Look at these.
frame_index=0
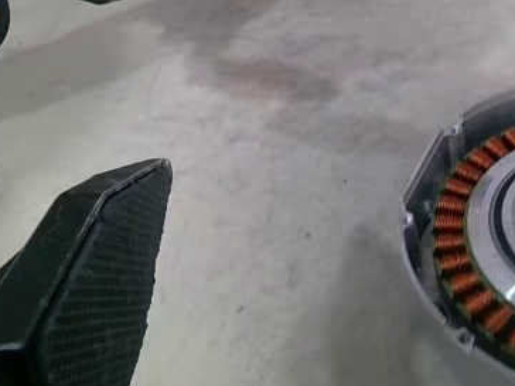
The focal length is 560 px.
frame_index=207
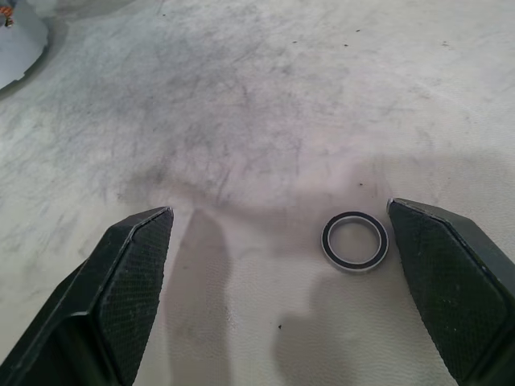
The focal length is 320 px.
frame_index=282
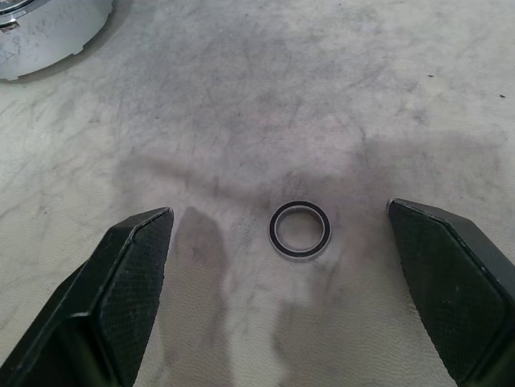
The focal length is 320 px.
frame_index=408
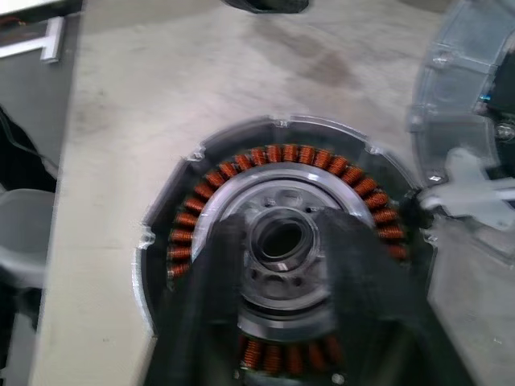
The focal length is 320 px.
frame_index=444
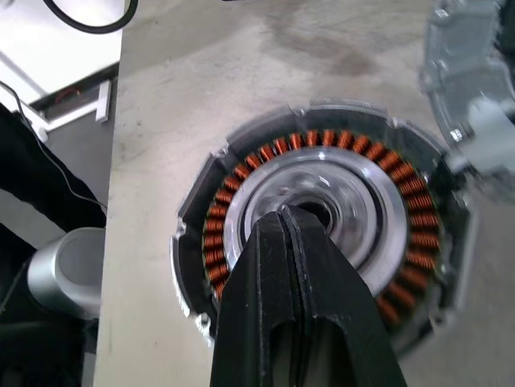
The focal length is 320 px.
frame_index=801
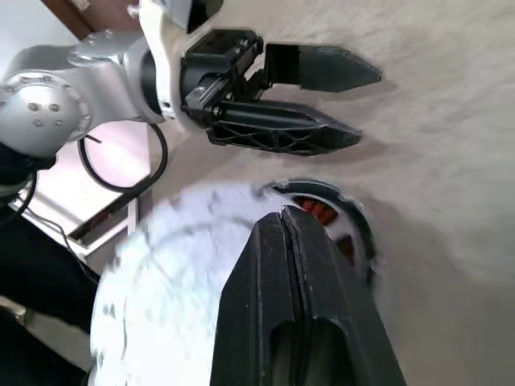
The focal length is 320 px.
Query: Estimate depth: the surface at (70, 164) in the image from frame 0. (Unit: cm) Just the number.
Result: 24.5
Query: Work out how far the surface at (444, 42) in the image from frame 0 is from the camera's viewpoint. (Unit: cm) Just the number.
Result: 22.0
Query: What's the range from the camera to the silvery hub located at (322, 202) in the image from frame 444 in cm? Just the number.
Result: 10.5
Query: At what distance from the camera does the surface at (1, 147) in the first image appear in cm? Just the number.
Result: 27.3
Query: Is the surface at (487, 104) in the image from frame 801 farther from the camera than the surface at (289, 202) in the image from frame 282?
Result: Yes
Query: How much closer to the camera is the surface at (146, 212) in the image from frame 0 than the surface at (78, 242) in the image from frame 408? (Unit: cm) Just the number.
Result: 5.6
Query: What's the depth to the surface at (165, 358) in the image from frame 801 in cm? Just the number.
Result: 9.0
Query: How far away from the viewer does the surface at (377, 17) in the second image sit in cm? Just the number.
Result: 16.4
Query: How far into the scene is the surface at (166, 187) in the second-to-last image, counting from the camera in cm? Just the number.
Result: 17.3
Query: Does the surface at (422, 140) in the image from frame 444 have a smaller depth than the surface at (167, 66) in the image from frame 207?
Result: Yes
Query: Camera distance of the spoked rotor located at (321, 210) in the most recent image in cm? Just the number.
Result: 14.4
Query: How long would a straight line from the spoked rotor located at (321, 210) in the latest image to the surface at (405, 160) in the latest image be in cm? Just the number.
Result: 6.0
